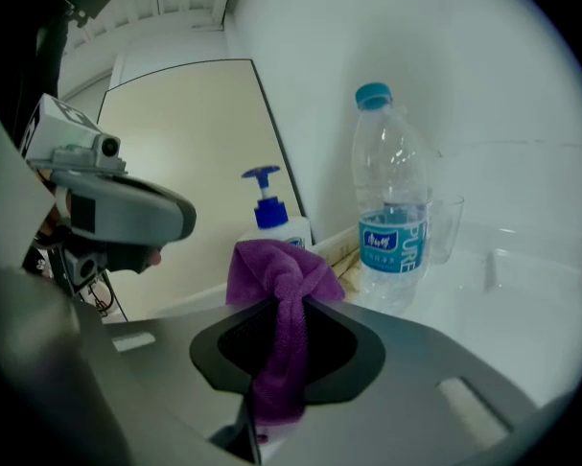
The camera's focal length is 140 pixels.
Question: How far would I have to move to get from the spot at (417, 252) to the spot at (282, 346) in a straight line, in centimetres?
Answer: 12.7 centimetres

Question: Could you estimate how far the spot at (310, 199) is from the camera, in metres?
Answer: 0.565 metres

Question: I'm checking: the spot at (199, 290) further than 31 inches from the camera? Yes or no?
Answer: no

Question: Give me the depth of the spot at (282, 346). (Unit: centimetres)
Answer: 8.8 centimetres

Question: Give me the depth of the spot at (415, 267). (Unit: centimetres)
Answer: 10.0 centimetres

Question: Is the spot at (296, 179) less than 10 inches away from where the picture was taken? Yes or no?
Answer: no

